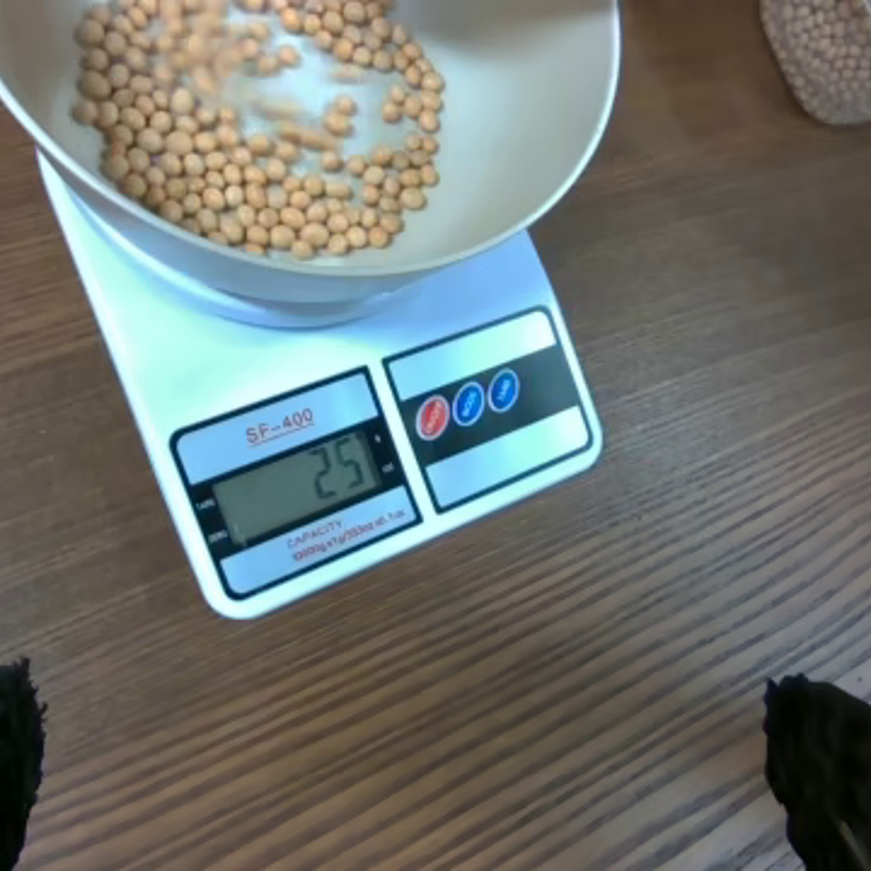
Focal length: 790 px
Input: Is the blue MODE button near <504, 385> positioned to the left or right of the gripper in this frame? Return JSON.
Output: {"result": "right"}
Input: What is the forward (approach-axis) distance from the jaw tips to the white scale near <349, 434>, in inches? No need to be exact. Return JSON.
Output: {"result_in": 6}
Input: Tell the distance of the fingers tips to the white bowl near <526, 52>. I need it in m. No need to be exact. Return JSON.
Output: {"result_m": 0.21}
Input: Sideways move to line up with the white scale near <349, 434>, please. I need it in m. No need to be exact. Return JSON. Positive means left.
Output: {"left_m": 0.02}
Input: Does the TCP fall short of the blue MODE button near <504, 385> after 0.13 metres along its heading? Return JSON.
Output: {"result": true}
